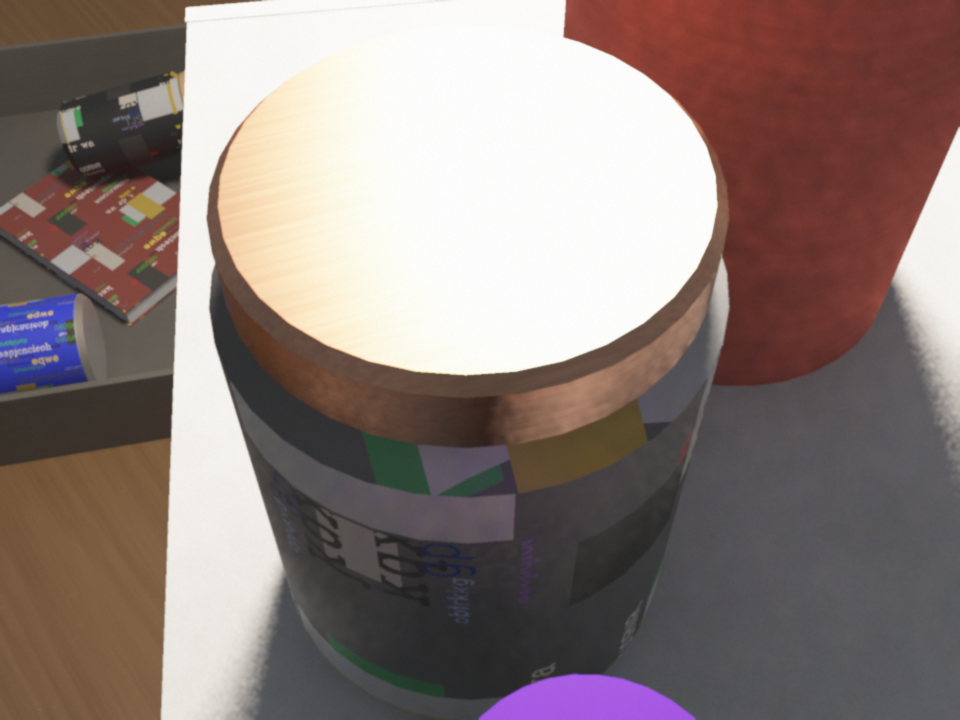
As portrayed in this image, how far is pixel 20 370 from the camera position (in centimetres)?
79.4

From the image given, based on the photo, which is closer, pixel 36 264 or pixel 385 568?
pixel 385 568

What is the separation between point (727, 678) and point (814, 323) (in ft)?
0.268

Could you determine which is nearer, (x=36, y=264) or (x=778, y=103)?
(x=778, y=103)

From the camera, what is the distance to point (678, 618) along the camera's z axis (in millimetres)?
231

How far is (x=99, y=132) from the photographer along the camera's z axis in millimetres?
915

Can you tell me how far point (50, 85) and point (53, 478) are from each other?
16.31 inches

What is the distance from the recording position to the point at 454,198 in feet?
0.493

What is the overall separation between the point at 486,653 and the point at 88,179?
0.878 meters

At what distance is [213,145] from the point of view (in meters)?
0.319

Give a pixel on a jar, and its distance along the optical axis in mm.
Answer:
(124, 126), 916 mm

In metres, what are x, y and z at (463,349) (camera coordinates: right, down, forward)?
(-0.002, -0.001, 0.135)

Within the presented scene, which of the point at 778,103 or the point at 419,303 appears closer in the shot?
the point at 419,303

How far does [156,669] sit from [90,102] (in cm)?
47.3

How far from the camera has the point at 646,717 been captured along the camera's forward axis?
11.2 centimetres

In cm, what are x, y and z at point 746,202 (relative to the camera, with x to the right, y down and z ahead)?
(5.3, -3.1, 22.0)

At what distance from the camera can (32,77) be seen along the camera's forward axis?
1019mm

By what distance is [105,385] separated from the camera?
76.7cm
